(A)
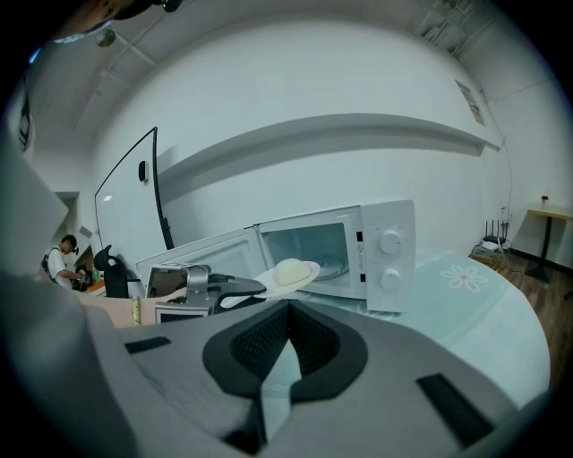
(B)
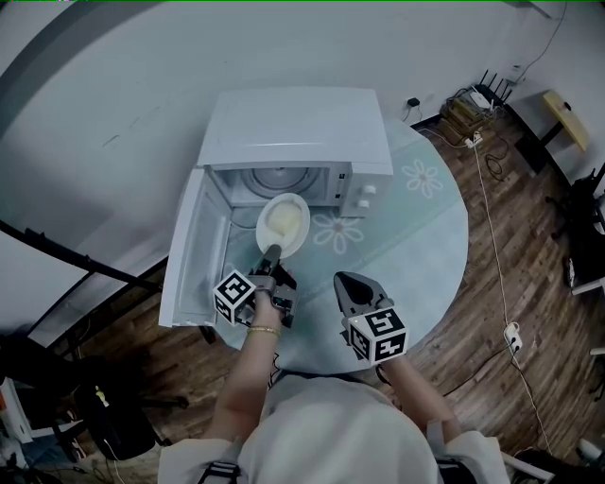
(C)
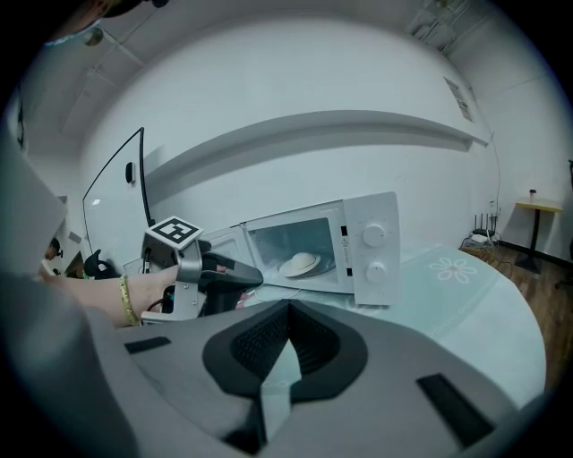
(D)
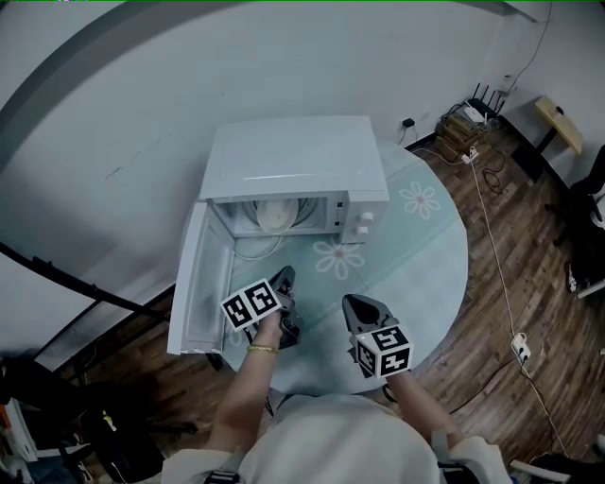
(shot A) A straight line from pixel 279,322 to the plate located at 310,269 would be 213 millimeters long.
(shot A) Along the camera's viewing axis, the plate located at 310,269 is 289 millimeters out.
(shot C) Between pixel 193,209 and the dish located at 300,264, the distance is 781 millimeters.
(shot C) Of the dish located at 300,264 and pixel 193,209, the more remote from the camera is pixel 193,209.
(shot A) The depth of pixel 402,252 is 203 millimeters.
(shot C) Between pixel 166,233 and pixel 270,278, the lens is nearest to pixel 166,233.
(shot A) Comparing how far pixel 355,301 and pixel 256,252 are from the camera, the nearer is pixel 355,301.
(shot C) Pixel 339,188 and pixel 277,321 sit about 835 millimeters from each other.
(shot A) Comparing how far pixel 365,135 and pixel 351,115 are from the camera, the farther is pixel 365,135.
